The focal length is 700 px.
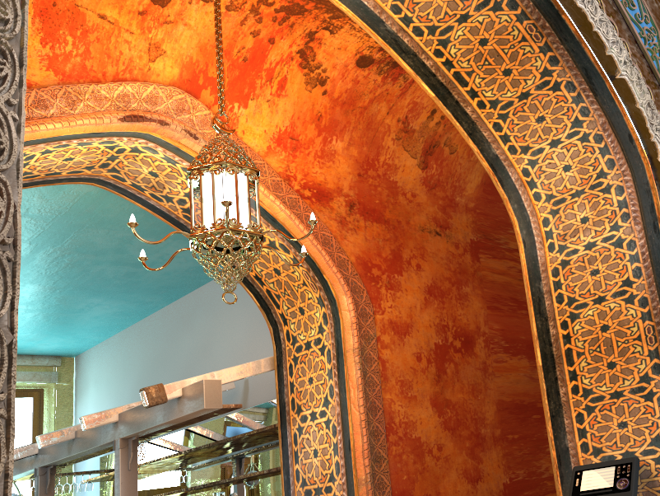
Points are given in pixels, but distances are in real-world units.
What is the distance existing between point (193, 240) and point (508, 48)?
2342 mm

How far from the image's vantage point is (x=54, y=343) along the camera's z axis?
12083mm

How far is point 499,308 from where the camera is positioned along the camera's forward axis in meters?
8.04

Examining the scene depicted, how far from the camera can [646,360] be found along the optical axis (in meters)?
4.08

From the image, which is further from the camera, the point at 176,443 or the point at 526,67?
the point at 176,443

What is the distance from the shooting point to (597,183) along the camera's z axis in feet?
14.9

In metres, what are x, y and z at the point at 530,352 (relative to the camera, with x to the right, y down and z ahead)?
(2.41, 1.25, 8.15)

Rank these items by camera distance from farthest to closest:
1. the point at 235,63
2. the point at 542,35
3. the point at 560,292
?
the point at 235,63
the point at 560,292
the point at 542,35

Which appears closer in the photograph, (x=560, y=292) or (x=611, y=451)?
(x=611, y=451)

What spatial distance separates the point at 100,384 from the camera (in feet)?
39.7

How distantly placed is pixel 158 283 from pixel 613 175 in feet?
22.0

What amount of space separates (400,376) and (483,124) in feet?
9.27

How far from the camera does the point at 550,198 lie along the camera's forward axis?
484 cm

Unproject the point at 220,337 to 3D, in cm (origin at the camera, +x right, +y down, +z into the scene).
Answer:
(-133, 115, 942)

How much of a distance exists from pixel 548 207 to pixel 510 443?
3.56 metres

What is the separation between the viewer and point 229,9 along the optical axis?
5.92 m

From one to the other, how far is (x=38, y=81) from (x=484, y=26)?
123 inches

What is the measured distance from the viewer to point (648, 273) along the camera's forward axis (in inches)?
164

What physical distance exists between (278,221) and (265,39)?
1.52 meters

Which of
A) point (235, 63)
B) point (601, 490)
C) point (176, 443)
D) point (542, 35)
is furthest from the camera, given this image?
point (176, 443)

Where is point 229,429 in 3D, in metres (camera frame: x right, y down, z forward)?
(-1.15, 2.20, 8.84)

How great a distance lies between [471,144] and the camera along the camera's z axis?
199 inches
